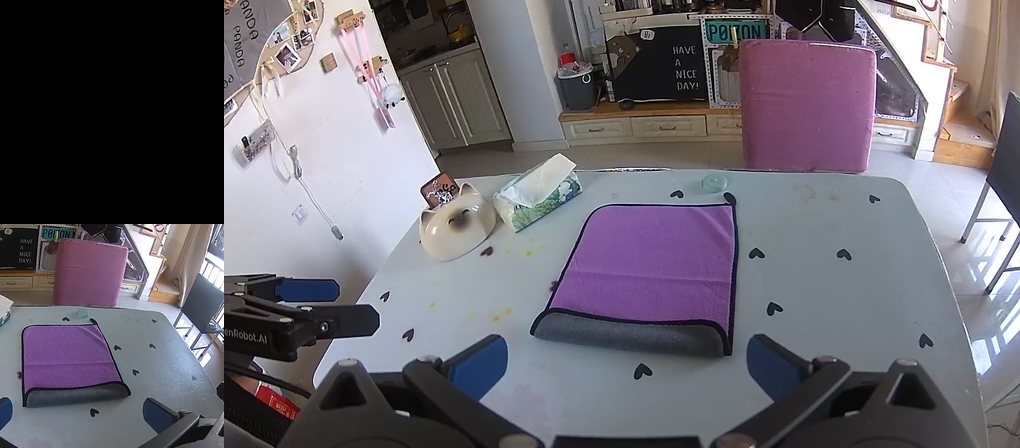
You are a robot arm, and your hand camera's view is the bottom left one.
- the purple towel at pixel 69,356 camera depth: 60.3 centimetres
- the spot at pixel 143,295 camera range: 276.6 centimetres
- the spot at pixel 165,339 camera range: 84.6 centimetres
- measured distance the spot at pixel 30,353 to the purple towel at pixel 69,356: 12.2 centimetres
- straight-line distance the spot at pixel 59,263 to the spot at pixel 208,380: 170.2 centimetres
